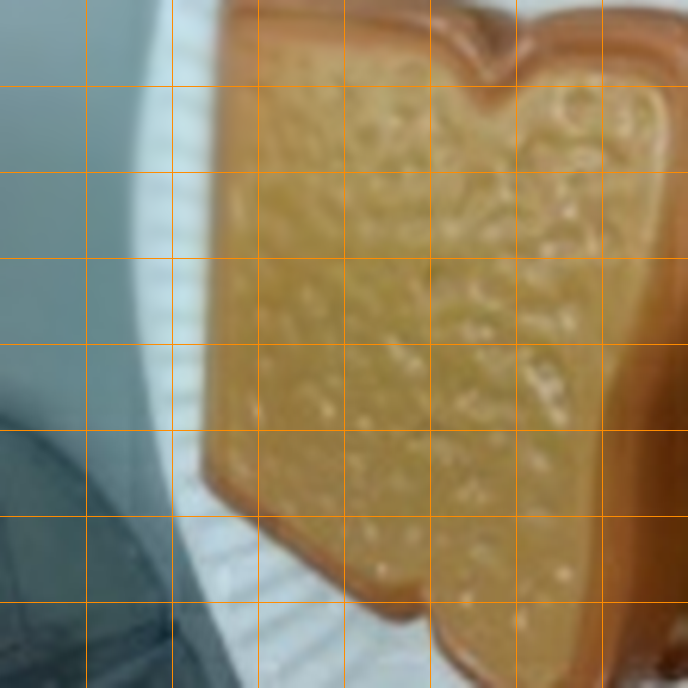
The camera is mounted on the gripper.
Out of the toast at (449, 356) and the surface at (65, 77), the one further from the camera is the surface at (65, 77).
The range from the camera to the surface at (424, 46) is 0.11 m.
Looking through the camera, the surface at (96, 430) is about 0.27 m away.
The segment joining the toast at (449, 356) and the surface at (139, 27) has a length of 0.14 m.
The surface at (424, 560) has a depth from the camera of 0.12 m.
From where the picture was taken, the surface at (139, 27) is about 0.22 m away.
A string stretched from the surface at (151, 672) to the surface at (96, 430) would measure 0.07 m.
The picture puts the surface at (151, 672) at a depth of 0.25 m.
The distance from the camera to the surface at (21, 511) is 0.27 m.
